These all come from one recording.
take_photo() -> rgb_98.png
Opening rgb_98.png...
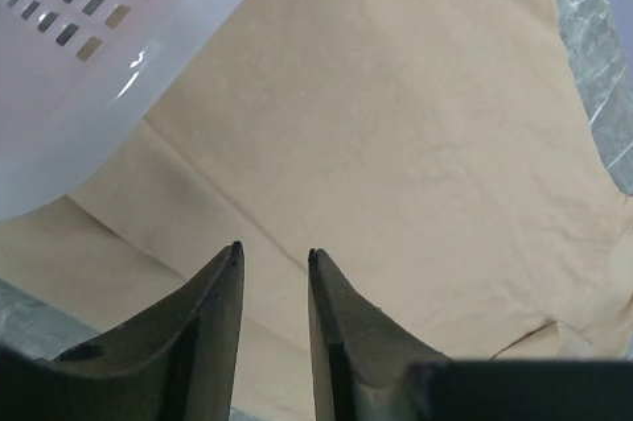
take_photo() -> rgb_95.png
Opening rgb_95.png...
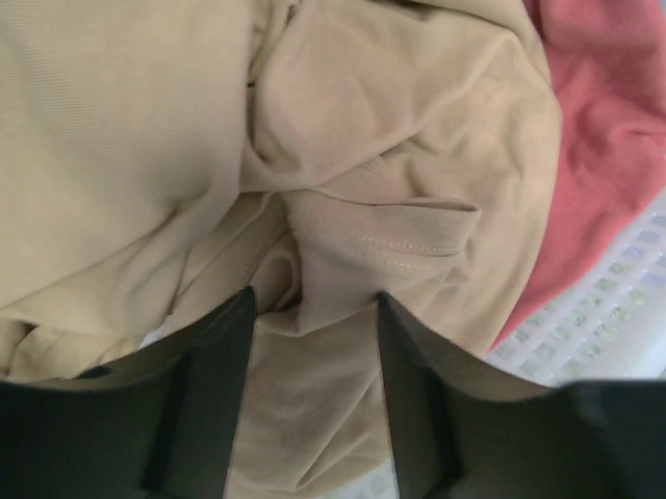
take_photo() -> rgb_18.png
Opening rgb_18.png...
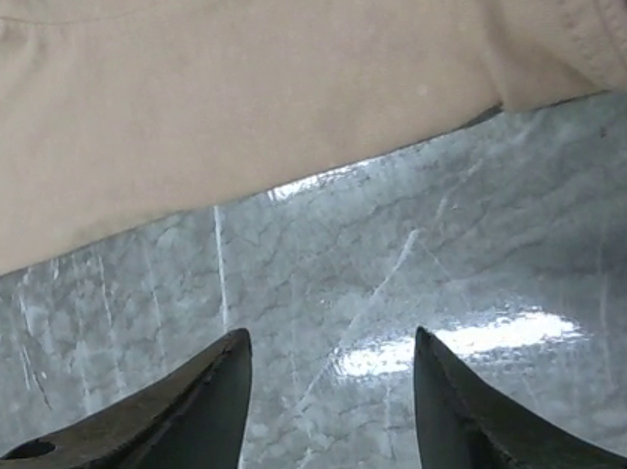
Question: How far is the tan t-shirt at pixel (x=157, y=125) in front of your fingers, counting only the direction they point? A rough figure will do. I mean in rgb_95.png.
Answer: Looks like 0.02 meters.

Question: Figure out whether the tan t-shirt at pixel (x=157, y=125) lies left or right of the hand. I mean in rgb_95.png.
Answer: Left.

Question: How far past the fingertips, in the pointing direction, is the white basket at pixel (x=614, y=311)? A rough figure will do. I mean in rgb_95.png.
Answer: I'd say 0.01 meters.

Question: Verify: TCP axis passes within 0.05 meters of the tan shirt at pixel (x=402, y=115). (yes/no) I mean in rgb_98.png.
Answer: No.

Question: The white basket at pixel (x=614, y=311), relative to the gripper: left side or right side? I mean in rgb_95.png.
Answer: Right.

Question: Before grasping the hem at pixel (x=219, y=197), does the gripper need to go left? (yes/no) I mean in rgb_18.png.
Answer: Yes.

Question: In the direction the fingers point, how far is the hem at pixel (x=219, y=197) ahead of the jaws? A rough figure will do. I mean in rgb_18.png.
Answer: Something like 0.08 meters.

